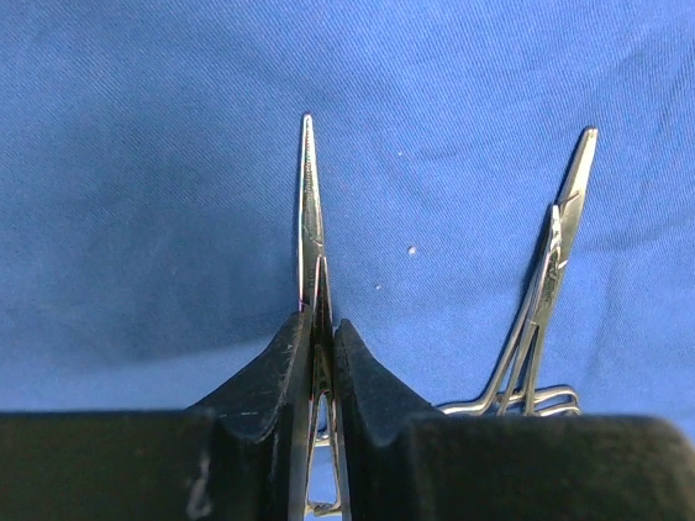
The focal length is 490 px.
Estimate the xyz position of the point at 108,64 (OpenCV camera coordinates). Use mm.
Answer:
(-50, -41, 98)

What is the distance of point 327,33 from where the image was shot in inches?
4.07

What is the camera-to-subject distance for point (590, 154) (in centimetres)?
13.5

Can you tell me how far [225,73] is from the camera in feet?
0.34

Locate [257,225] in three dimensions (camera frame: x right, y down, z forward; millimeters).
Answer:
(-24, -9, 127)

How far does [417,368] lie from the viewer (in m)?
0.17

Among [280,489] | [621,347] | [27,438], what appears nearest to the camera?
[27,438]

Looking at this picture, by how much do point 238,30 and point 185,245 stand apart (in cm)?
5.5

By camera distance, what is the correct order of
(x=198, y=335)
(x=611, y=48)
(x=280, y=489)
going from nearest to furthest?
1. (x=280, y=489)
2. (x=611, y=48)
3. (x=198, y=335)

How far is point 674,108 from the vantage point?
13.2cm

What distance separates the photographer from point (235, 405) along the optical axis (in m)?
0.08

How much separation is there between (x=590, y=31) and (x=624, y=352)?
0.428 feet

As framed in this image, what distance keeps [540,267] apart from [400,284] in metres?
0.04

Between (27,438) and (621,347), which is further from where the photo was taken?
(621,347)

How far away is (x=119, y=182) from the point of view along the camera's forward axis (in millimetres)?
112

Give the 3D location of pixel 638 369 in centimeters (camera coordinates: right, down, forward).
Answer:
(12.1, 4.5, 20.3)

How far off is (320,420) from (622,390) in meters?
0.13

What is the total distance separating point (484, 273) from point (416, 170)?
0.149 feet

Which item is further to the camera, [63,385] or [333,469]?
[333,469]

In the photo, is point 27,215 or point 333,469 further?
point 333,469

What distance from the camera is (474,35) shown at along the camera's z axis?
0.11 m

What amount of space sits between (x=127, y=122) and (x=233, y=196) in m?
0.03

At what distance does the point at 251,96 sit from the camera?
0.353 ft
